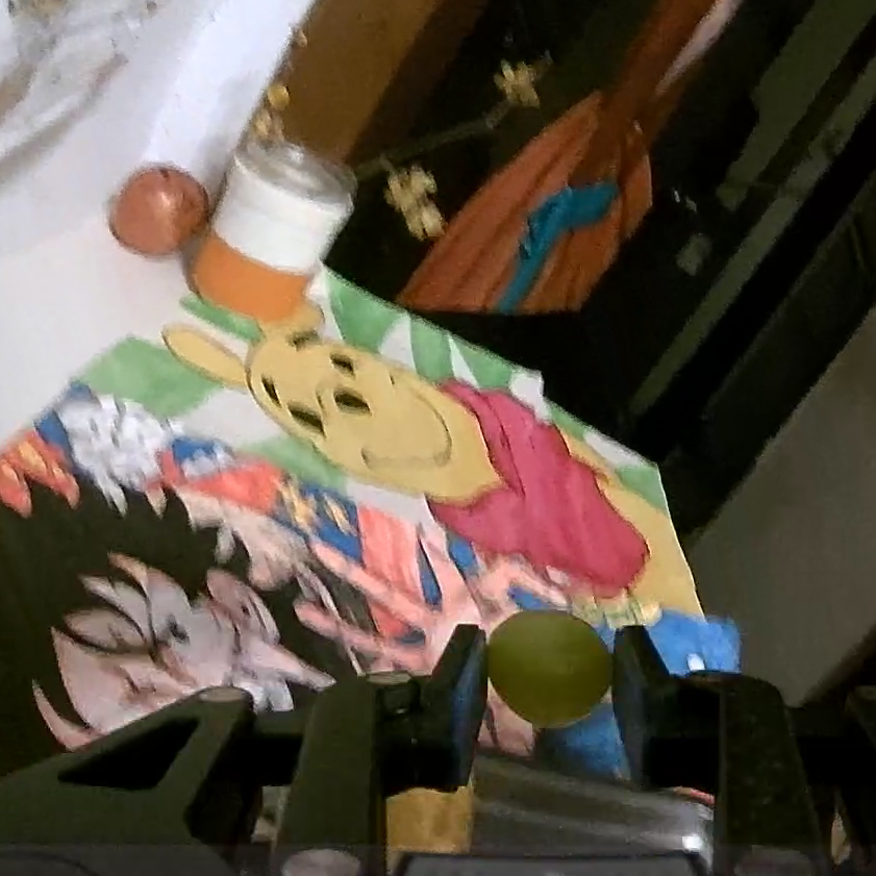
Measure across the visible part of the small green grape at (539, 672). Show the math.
Physical size ≈ 2.4 cm
Opposite edges: (504, 702), (593, 629)
Apparent size = √((593 - 504)² + (702 - 629)²) = 115 px
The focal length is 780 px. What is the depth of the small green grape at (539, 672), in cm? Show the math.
Distance from the camera = focal length · physical size / apparent size = 780 · 2.4 / 115 = 16.3 cm
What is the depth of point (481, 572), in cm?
37.3
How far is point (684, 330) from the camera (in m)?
2.47
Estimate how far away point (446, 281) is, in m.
0.94
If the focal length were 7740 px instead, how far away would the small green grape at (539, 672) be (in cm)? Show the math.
Distance from the camera = focal length · physical size / apparent size = 7740 · 2.4 / 115 = 161.5 cm
